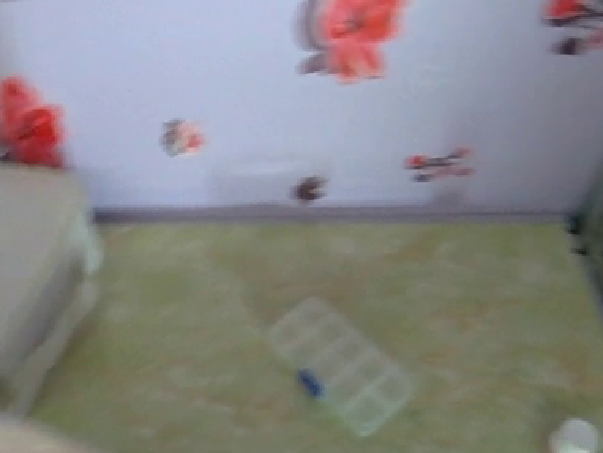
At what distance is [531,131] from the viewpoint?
2.059 feet

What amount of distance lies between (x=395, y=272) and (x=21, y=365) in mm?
360

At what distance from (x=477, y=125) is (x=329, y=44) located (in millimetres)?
175

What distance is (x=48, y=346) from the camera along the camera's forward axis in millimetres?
511

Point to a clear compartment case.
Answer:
(338, 365)

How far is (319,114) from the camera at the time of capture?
0.60m

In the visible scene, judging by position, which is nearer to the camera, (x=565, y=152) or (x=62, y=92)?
(x=62, y=92)

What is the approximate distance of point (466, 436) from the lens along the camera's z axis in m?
0.51

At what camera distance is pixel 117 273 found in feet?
2.04

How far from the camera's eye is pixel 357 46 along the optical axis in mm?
553

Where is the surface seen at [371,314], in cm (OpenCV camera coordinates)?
(6.7, 8.5, 59.2)

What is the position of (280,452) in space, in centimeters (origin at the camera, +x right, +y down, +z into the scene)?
(-1.8, 18.6, 49.8)

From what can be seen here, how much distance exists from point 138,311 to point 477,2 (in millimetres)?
412

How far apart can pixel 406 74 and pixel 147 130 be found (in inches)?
10.00

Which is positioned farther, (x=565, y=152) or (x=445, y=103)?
(x=565, y=152)

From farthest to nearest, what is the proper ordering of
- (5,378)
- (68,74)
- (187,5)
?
(68,74)
(187,5)
(5,378)

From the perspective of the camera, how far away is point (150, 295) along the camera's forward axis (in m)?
0.60

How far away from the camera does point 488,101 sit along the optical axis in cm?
60.1
